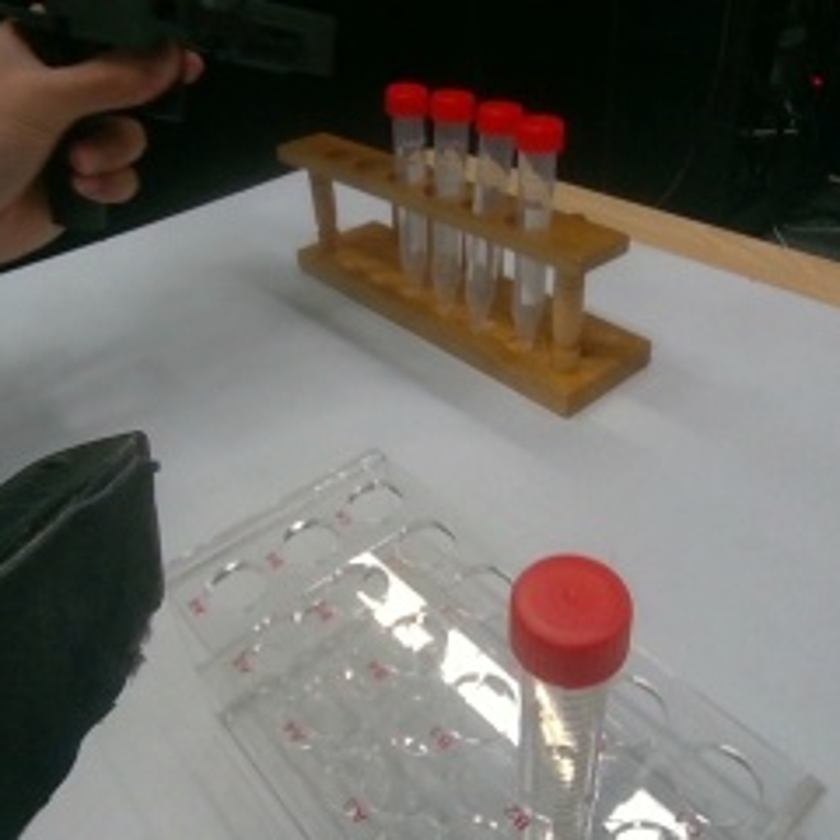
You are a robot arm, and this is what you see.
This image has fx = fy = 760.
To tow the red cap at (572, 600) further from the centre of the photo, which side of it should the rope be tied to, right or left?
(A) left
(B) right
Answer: (B)
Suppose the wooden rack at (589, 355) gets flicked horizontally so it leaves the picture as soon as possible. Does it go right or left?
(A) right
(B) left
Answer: (A)
